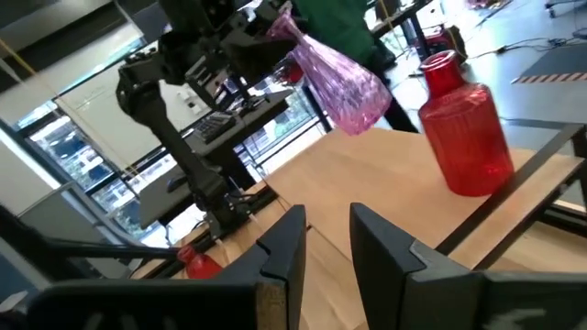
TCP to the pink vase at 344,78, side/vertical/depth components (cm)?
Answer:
Head 3.6 centimetres right, 3.2 centimetres up and 22.8 centimetres forward.
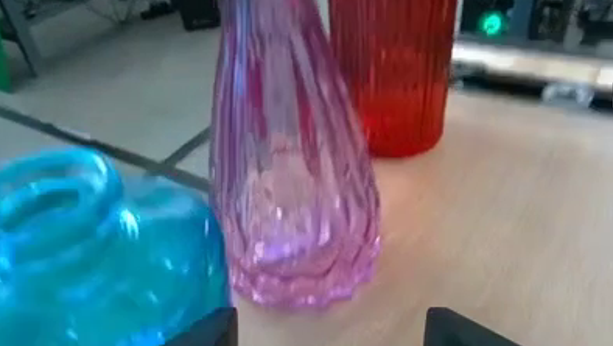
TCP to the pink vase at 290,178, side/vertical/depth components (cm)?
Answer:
Head 1.1 centimetres left, 1.7 centimetres up and 7.4 centimetres forward.
